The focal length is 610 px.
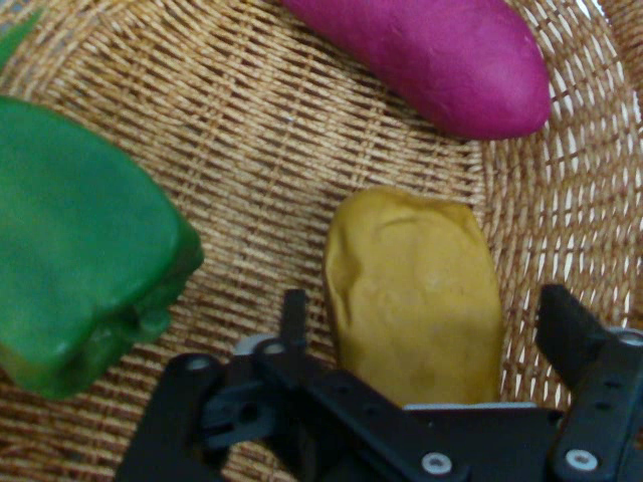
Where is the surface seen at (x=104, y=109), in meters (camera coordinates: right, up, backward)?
(-0.083, 0.050, -0.234)

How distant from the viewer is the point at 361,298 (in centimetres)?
17.7

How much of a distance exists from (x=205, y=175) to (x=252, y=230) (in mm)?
28

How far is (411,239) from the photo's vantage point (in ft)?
0.603

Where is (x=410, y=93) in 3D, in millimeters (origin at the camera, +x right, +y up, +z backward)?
(33, 55, -230)

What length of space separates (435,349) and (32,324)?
0.108 metres

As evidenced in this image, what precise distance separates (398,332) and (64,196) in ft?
0.324

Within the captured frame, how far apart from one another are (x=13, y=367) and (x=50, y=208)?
0.136ft

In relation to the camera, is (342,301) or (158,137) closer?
(342,301)

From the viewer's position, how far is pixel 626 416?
10.5 cm

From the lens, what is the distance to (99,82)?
0.236 m

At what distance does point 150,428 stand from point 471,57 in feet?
0.525

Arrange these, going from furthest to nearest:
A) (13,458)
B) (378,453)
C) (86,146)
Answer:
(13,458) > (86,146) > (378,453)

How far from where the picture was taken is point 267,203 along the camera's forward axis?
23.3 cm

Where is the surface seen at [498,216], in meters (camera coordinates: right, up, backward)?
(0.070, 0.009, -0.242)

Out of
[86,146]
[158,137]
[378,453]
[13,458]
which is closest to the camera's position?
[378,453]

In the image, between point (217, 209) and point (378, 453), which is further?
point (217, 209)

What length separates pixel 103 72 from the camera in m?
0.237

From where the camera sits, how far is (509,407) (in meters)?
0.120

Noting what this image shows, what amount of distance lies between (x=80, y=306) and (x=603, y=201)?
0.567 ft

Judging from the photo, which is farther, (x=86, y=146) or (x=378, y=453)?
(x=86, y=146)

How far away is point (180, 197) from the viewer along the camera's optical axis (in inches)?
9.05

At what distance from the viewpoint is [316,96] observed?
24.9 cm
